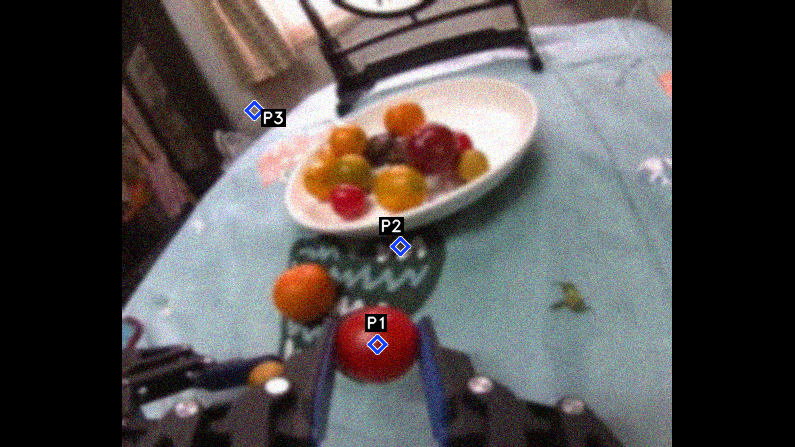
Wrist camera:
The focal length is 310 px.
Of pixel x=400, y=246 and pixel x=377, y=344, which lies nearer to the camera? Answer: pixel x=377, y=344
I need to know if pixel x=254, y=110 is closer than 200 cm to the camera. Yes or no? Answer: yes
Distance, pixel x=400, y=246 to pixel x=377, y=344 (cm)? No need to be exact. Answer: 13 cm
